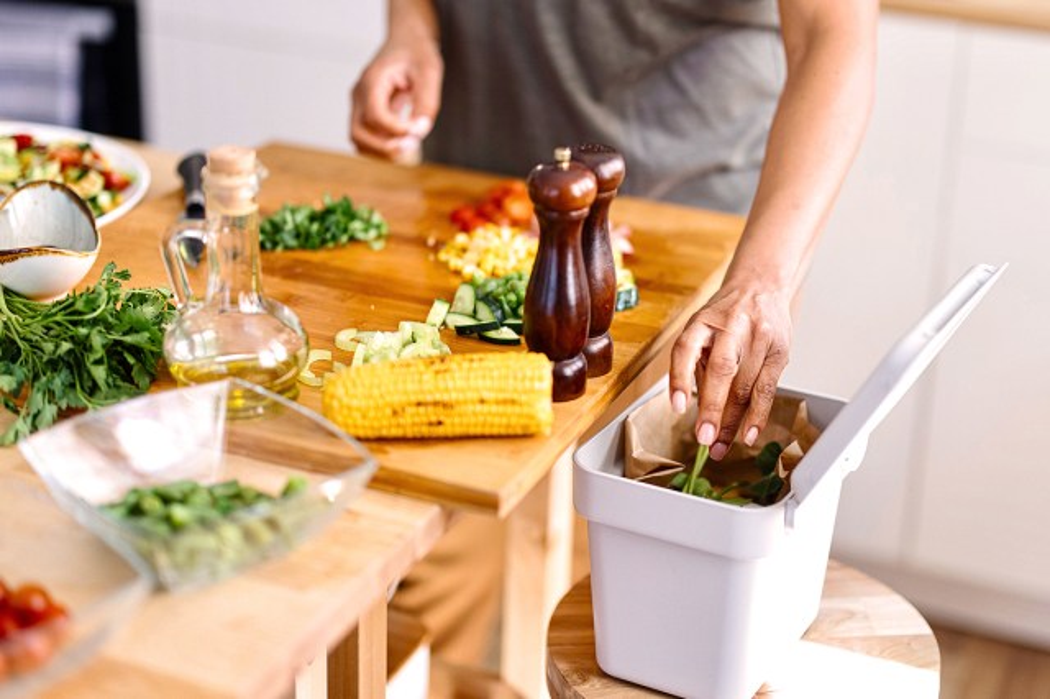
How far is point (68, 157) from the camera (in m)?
2.047
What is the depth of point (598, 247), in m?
1.417
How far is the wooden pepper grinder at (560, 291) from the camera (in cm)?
134.5
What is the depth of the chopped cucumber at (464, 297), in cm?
158.2
